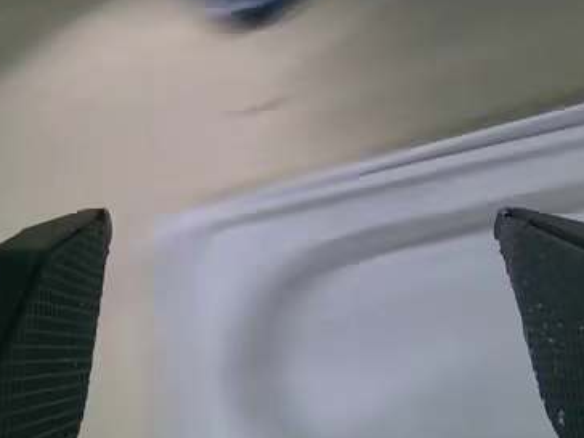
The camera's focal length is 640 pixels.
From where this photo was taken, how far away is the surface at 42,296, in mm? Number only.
71
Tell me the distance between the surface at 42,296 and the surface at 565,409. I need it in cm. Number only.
6.9
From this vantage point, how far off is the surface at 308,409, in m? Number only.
0.161
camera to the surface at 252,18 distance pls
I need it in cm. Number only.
24.1
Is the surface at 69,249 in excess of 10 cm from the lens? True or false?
False.
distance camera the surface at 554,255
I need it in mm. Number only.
91
